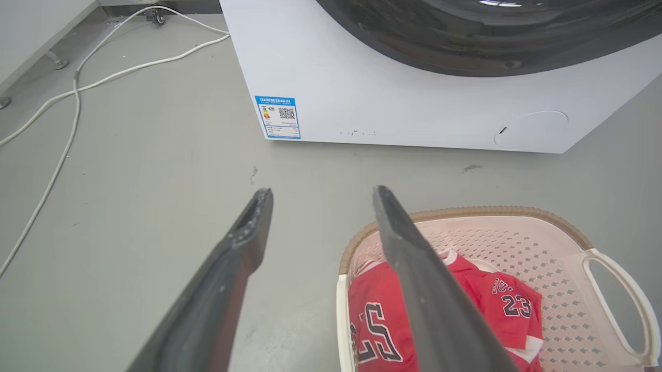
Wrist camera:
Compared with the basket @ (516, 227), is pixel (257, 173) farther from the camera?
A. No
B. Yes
B
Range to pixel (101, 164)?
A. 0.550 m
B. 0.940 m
A
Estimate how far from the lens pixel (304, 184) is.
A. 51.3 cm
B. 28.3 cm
A
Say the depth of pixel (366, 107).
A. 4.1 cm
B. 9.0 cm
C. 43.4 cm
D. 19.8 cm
C
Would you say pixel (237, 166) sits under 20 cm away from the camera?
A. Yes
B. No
B
